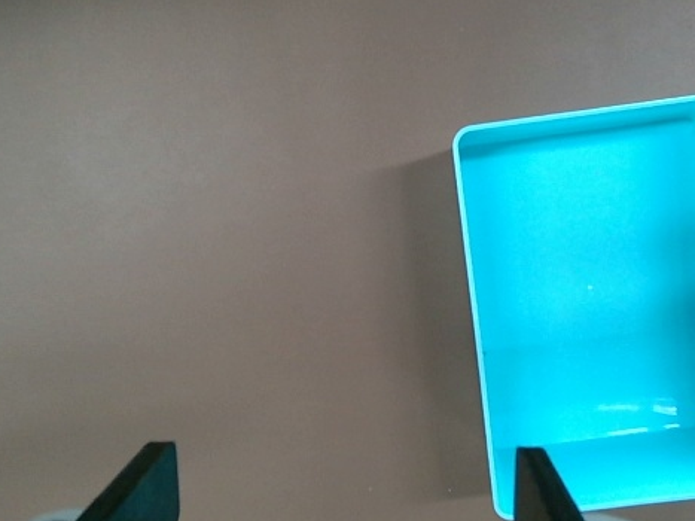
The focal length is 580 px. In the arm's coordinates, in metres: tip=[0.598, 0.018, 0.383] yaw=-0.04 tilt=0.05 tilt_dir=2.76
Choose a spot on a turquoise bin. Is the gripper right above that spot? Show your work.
Turquoise bin: at (621, 225)
Going straight down, the gripper lands at: (391, 270)
Gap right in the picture: about 0.217 m
Gap up in the picture: about 0.042 m
Picture right, in the arm's axes = (cos(yaw), sin(yaw)) = (cos(-0.04), sin(-0.04)) = (0.999, -0.040)
Picture up, in the arm's axes = (-sin(yaw), cos(yaw)) = (0.040, 0.999)
Move = gap right * picture right + gap up * picture up = 0.217 * (0.999, -0.040) + 0.042 * (0.040, 0.999) = (0.218, 0.033) m
Target = tip + move = (0.598, 0.018) + (0.218, 0.033) = (0.816, 0.051) m
Distance to move = sqrt(0.218^2 + 0.033^2) = 0.220 m
Lined up (within 0.02 m)? 0.220 >= 0.02, so no
